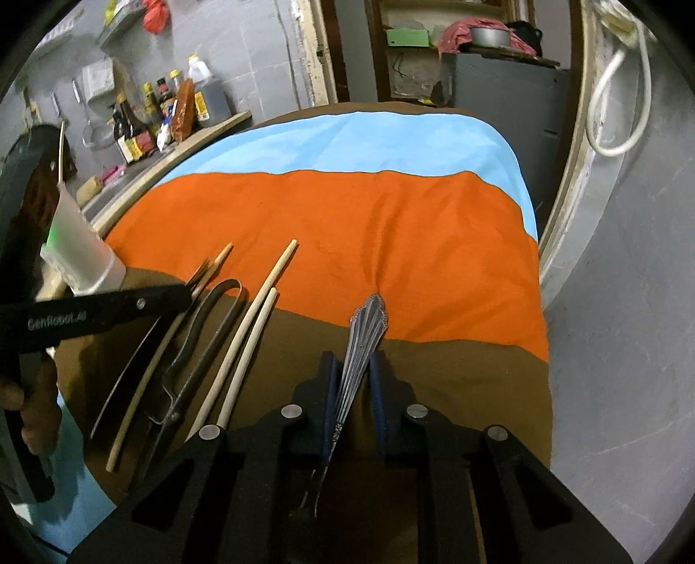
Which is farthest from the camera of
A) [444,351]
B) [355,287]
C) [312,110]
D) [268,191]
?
[312,110]

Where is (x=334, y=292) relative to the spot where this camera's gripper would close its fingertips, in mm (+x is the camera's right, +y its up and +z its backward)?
(-9, 37, -24)

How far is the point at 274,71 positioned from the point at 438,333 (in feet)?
2.501

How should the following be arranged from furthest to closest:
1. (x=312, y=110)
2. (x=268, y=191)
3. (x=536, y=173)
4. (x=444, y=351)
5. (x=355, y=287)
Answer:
(x=536, y=173) > (x=312, y=110) > (x=268, y=191) > (x=355, y=287) > (x=444, y=351)

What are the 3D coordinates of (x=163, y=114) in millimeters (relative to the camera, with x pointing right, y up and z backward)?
(-635, 608, -587)

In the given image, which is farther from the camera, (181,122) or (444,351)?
(181,122)

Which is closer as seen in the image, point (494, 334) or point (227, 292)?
point (494, 334)

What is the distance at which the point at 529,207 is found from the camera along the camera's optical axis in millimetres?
232

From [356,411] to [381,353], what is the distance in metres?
0.029

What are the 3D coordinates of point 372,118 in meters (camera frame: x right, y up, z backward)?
(0.031, 0.226, -0.292)

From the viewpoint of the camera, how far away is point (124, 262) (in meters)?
0.220

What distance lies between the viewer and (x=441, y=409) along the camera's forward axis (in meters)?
0.105

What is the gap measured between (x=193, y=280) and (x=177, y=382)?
79 mm

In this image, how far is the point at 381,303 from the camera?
0.142 m

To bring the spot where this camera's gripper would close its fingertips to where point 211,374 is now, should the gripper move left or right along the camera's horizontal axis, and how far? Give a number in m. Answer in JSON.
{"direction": "left", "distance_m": 0.075}

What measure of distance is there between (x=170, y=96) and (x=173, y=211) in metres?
0.749

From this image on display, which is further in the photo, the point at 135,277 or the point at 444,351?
the point at 135,277

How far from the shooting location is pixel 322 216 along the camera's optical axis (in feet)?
0.652

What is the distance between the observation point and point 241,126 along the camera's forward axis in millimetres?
639

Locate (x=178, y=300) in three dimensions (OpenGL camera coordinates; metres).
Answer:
(-0.108, -0.005, -0.145)

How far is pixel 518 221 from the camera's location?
188 mm

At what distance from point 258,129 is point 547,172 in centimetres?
107.8

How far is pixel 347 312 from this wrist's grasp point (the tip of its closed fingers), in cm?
3.0

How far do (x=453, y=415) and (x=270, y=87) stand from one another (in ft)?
2.667

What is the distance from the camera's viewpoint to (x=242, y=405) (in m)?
0.115

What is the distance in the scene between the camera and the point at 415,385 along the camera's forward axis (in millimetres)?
114

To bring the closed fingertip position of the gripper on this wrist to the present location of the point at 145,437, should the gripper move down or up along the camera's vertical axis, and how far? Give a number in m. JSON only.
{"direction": "down", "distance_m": 0.046}
